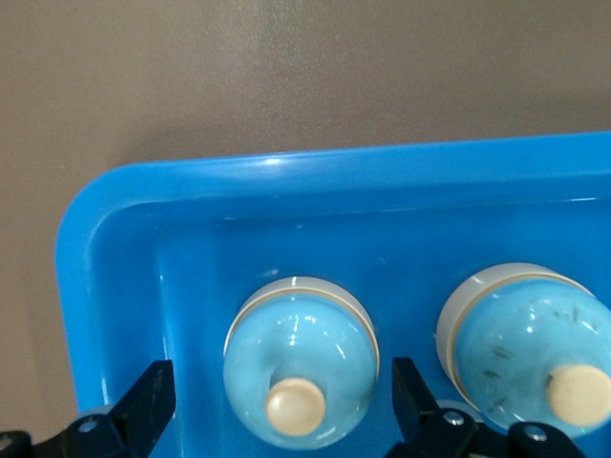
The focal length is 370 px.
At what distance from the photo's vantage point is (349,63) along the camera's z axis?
14.7 centimetres

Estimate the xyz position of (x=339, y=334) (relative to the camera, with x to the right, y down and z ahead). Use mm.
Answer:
(11, 36, 127)

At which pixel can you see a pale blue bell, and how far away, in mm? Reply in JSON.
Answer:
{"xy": [301, 361], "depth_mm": 123}

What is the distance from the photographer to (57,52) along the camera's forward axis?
15.2 centimetres

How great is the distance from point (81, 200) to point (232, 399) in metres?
0.09

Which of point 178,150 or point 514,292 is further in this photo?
point 178,150

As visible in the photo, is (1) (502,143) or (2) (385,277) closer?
(1) (502,143)

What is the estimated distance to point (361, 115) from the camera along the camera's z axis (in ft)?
0.49

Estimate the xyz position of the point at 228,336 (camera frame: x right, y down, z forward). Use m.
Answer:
(-0.033, 0.045, 0.156)

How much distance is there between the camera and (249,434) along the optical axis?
171mm

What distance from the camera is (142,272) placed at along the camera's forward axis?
0.498 feet

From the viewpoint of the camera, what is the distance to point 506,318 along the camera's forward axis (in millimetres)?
128

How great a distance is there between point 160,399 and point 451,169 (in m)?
0.13

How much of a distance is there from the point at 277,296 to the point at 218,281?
0.03 meters

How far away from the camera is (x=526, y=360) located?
4.78 inches

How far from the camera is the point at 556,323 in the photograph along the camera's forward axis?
0.398ft

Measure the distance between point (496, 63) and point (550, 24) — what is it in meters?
0.02
